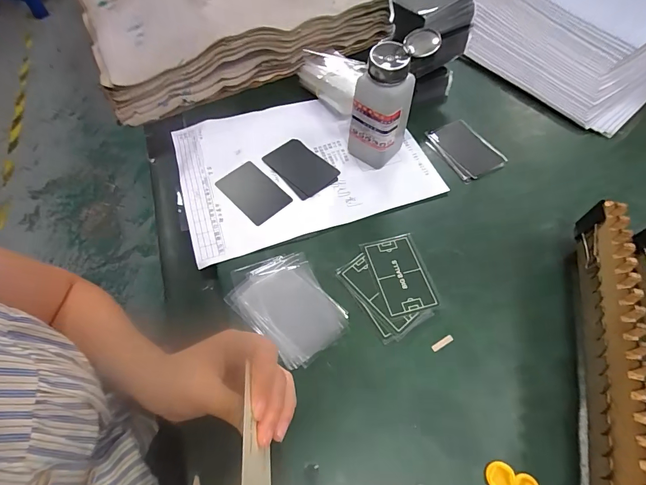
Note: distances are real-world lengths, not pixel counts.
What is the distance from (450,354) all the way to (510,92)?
409mm

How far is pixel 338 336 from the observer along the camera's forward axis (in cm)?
32.3

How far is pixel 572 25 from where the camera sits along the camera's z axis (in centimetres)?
50.5

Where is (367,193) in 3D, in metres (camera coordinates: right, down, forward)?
(0.053, -0.058, 0.412)

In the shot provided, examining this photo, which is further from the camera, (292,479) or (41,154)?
(41,154)

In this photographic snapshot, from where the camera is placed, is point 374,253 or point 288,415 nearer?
point 288,415

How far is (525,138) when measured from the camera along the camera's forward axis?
45.7cm

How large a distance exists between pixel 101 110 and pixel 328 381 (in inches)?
71.35

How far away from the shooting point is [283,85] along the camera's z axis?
531 millimetres

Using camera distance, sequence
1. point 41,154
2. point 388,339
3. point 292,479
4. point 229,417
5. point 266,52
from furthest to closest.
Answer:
point 41,154
point 266,52
point 388,339
point 292,479
point 229,417

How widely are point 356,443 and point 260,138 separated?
36.4cm

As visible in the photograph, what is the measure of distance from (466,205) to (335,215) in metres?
0.151

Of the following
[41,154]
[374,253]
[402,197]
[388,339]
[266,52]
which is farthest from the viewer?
[41,154]

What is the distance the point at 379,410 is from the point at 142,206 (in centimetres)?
132.7

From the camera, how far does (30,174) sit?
1.443m

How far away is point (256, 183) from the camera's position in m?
0.423

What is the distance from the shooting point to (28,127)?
5.169 ft

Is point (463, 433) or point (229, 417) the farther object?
point (463, 433)

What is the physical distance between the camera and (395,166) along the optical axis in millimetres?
432

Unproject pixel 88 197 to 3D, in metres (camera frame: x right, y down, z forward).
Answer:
(-0.934, -0.177, 1.394)

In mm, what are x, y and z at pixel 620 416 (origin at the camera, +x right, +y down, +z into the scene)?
(207, 121, 243)

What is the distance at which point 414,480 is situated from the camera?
27.0 centimetres

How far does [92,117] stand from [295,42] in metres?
1.524
